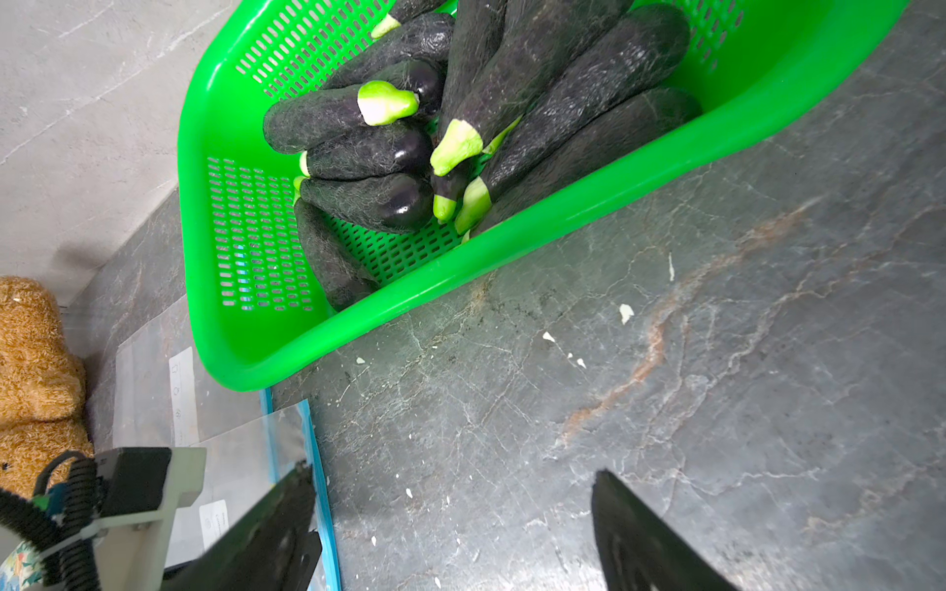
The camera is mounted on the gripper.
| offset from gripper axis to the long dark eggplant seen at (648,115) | Right: 4 inches / up: 4 inches. |
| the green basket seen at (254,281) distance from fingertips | 10 inches. |
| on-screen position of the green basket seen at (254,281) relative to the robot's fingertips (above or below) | Above. |
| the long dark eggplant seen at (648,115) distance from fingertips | 7 inches. |
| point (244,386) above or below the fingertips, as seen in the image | Above. |
